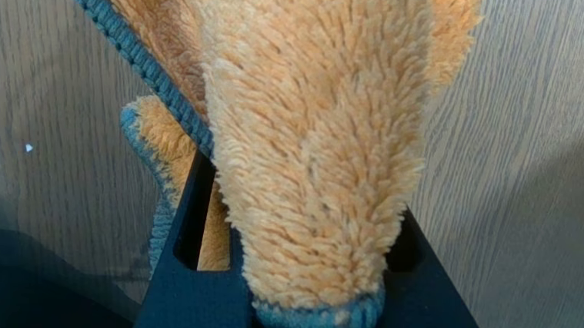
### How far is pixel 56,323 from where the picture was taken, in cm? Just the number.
44.9

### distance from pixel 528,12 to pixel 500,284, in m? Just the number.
0.292

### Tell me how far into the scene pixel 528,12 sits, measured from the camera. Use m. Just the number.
0.410

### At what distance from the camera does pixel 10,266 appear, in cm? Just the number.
52.0

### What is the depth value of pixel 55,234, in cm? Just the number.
50.3

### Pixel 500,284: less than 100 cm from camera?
Yes.

